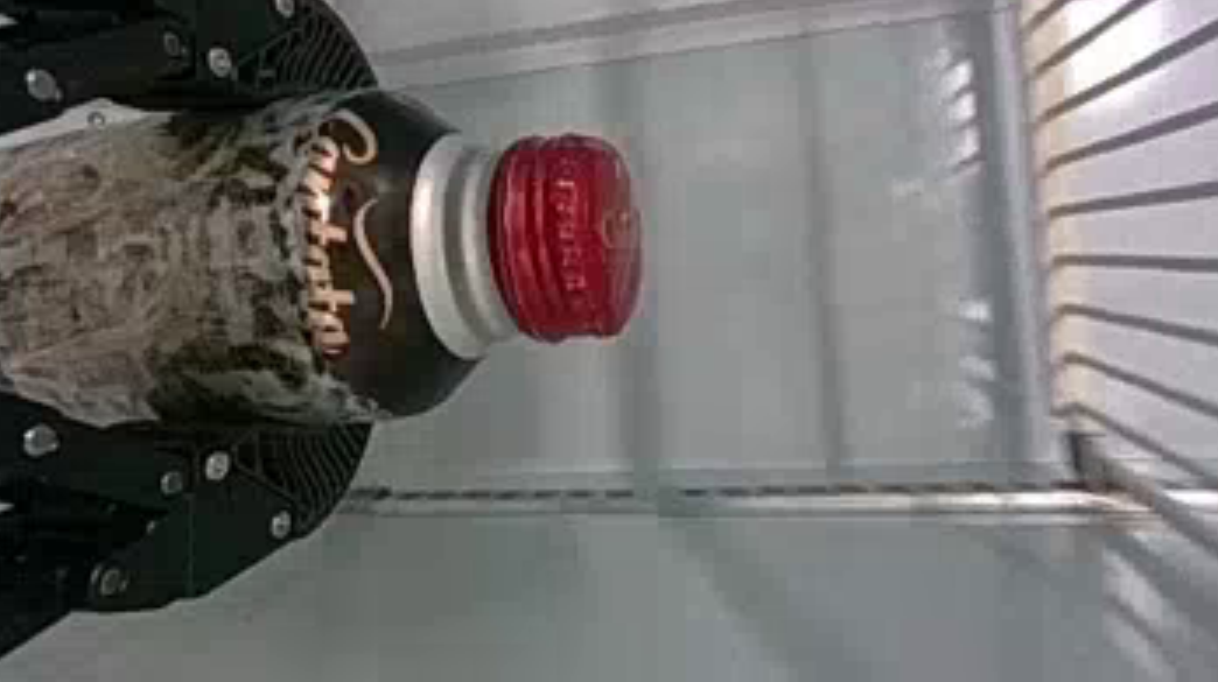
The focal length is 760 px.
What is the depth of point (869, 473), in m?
0.296
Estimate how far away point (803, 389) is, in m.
0.303
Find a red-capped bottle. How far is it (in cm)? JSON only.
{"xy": [278, 264], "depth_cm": 12.0}
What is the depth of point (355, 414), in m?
0.134
